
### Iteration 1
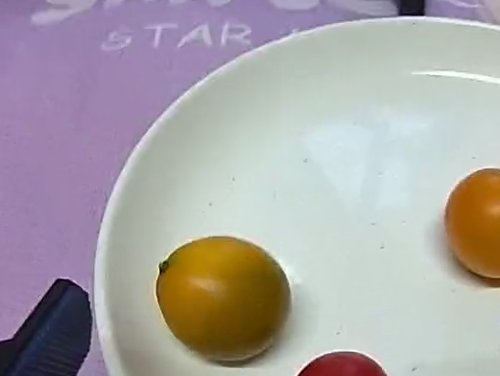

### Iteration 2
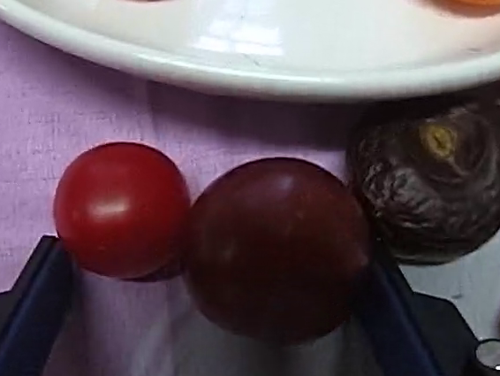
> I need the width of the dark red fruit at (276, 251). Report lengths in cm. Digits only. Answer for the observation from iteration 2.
3.4
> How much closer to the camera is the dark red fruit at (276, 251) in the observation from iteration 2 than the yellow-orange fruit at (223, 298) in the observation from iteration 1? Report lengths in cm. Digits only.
6.3
